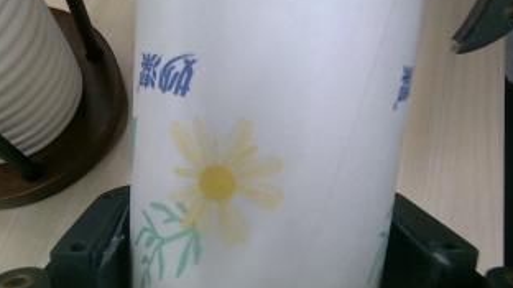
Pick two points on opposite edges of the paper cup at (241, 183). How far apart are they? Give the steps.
True size ≈ 4.7 cm
Edge pixels: (133, 179), (393, 189)
Size in pixels = √((393 − 133)² + (189 − 179)²) = 260 px
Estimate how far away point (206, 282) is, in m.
0.061
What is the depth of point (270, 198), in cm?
5.6
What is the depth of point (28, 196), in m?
0.151
